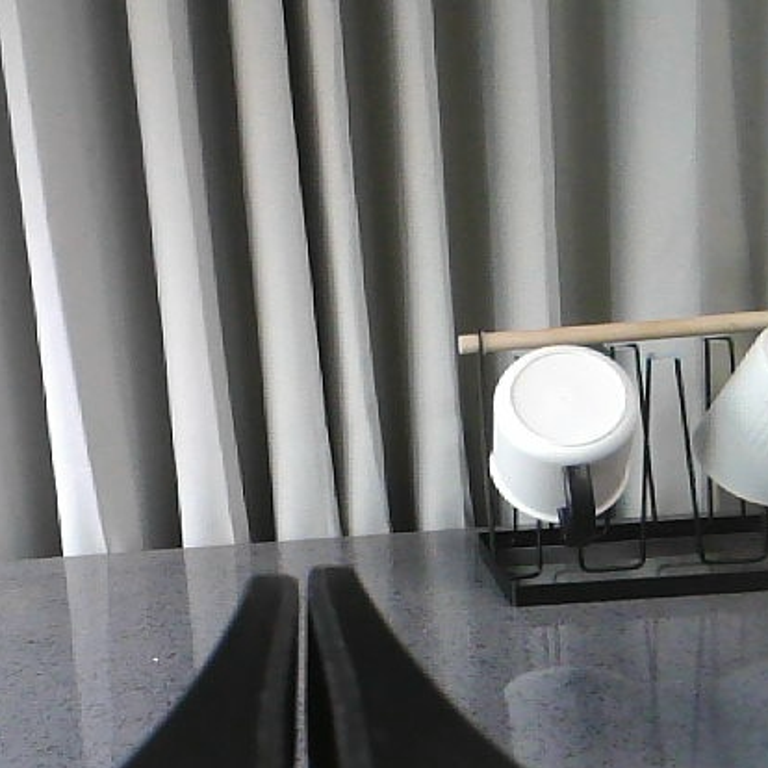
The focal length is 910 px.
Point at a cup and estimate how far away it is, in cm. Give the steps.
Position in the image: (564, 399)
Edges: (545, 520), (577, 347)
Span in pixels = √((577 − 545)² + (520 − 347)²) = 176 px
Actual span ≈ 11.7 cm
Distance = focal length × actual span / span in pixels = 910 × 11.7 / 176 = 60.5 cm
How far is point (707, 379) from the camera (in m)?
0.682
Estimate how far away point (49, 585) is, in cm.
72.8
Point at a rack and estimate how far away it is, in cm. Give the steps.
Position in the image: (729, 546)
Edges: (641, 324), (664, 594)
Span in pixels = √((664 − 641)² + (594 − 324)²) = 271 px
Actual span ≈ 18.5 cm
Distance = focal length × actual span / span in pixels = 910 × 18.5 / 271 = 62.1 cm
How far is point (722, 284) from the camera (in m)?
0.789
